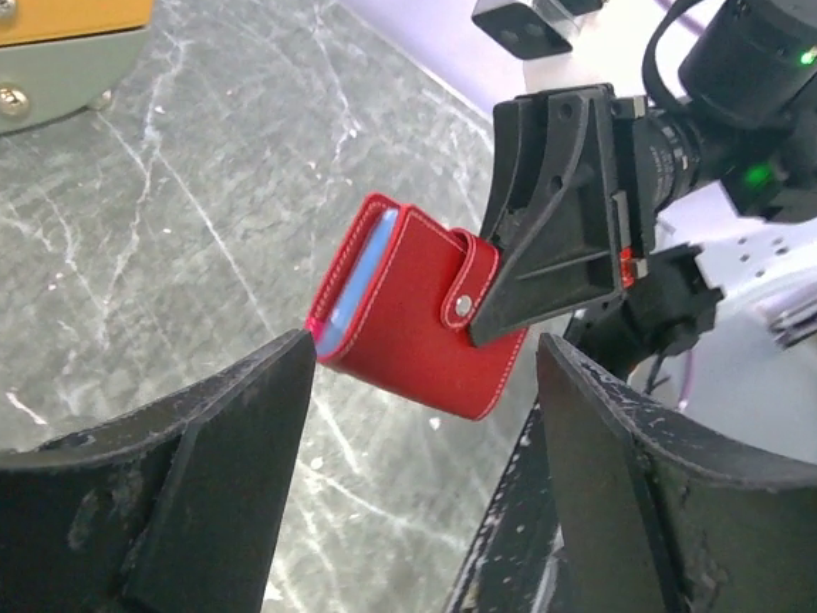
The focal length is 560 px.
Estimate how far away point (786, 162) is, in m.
0.315
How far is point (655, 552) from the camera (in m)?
0.065
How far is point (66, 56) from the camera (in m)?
0.406
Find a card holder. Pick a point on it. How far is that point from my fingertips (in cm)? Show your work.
Where the fingertips would meet: pixel (450, 346), depth: about 14.9 cm
Card holder: pixel (401, 342), depth: about 22.9 cm
Forward = object depth - fingertip depth = 22.9 - 14.9 = 8.0 cm
Right of the fingertips: about -2.0 cm
Down from the fingertips: about 0.8 cm
Distance = sqrt(forward^2 + right^2 + down^2) = sqrt(8.0^2 + (-2.0)^2 + 0.8^2) = 8.3 cm
